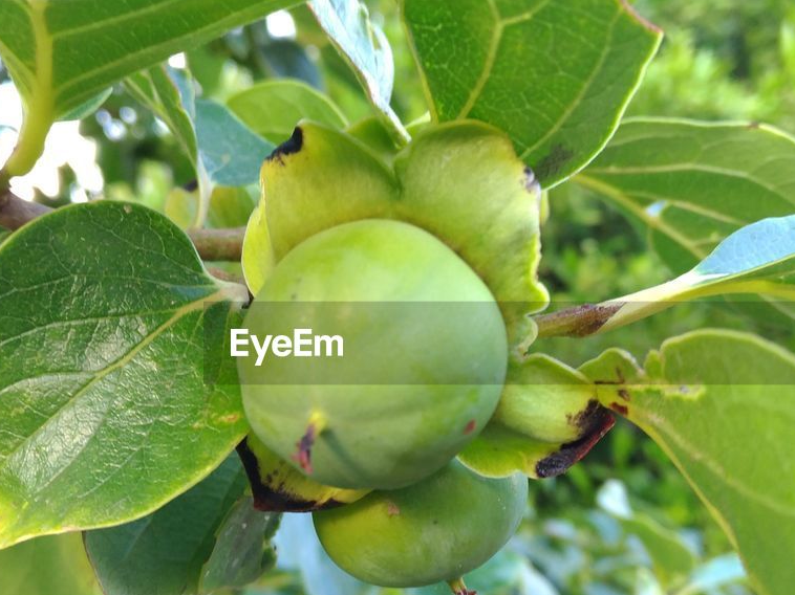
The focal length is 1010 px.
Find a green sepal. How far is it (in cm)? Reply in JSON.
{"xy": [415, 194], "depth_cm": 16.1}
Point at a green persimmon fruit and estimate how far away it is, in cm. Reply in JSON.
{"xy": [379, 361], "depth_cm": 14.0}
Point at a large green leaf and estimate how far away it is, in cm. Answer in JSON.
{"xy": [79, 376], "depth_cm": 15.9}
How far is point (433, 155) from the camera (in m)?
0.159
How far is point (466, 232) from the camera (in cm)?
15.8
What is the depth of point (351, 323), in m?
0.142
